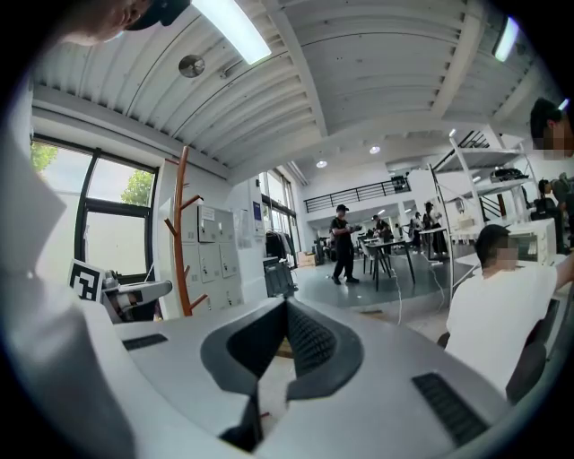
How far is the spot at x=326, y=283 from me, looking through this camera?
Options: 0.71 m | 0.35 m | 1.42 m | 2.83 m
2.83 m
How far is the spot at x=248, y=270 from me, looking through this camera?
Options: 0.27 m | 1.91 m | 1.00 m | 0.52 m
1.91 m
How far apart are the spot at x=186, y=142 and the spot at x=248, y=270 in real space, point to point?
Options: 1.42 m | 3.25 m | 2.15 m
2.15 m
Which of the two, the spot at x=374, y=161 or the spot at x=250, y=229, is further from the camera?
Options: the spot at x=374, y=161 | the spot at x=250, y=229
the spot at x=374, y=161
The spot at x=273, y=227: less than 2 m from camera?
Options: Yes | No
No
how far is it the spot at x=374, y=161 to the spot at x=363, y=305
Options: 3.63 m | 5.69 m | 8.91 m | 13.97 m
5.69 m
